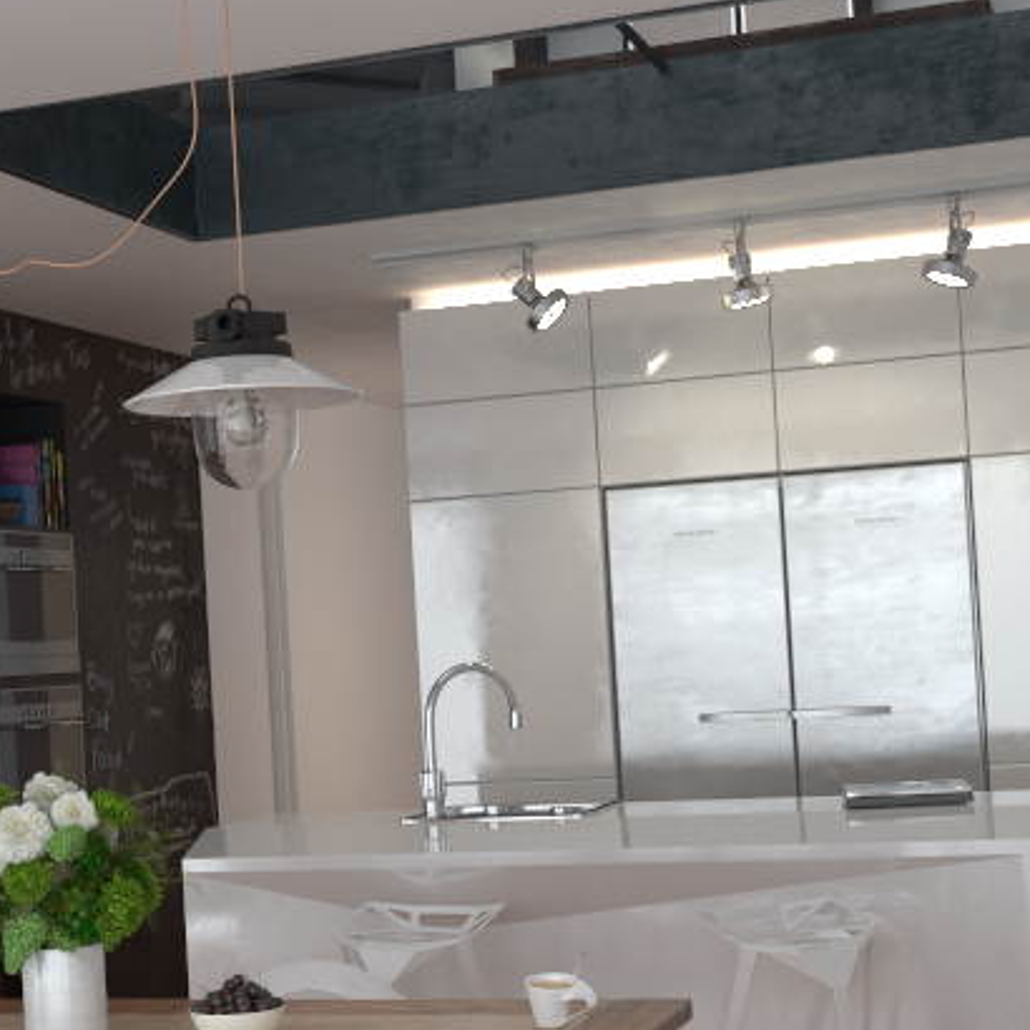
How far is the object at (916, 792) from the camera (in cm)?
546.7
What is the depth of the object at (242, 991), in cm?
339.0
